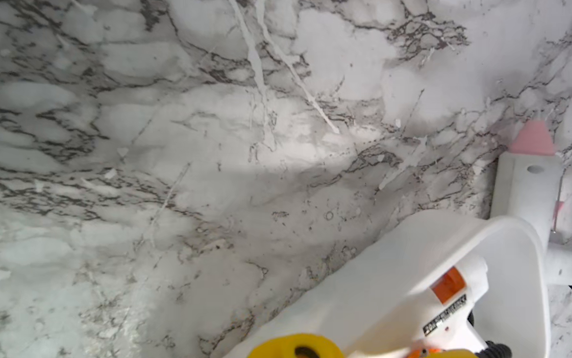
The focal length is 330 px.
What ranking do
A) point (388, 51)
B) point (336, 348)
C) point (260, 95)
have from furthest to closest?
point (388, 51), point (260, 95), point (336, 348)

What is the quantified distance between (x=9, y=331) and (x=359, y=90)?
0.620ft

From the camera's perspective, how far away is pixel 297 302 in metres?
0.19

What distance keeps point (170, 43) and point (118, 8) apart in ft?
0.07

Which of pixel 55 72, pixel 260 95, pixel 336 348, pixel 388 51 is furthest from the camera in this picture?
pixel 388 51

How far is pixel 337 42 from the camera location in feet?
0.57

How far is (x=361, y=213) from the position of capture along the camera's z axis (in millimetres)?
199

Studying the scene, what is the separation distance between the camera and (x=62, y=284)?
150 millimetres

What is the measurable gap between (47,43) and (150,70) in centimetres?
3.3

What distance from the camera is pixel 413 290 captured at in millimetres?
151

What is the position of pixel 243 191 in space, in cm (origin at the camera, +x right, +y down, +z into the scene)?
(-2.0, 0.7, 17.0)

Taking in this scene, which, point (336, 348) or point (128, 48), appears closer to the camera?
point (336, 348)

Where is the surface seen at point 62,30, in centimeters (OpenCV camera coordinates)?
(-8.0, -5.0, 13.6)

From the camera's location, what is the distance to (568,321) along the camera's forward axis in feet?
1.10

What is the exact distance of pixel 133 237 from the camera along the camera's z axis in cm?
15.6

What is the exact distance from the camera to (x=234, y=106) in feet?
0.53

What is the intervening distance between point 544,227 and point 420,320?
14.1cm

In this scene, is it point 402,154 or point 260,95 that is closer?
point 260,95

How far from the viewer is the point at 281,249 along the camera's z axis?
0.602ft

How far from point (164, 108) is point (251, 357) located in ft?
0.34

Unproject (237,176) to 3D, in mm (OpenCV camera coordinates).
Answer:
(-22, 0, 168)

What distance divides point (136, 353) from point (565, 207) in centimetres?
37.4

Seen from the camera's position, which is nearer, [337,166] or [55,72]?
[55,72]
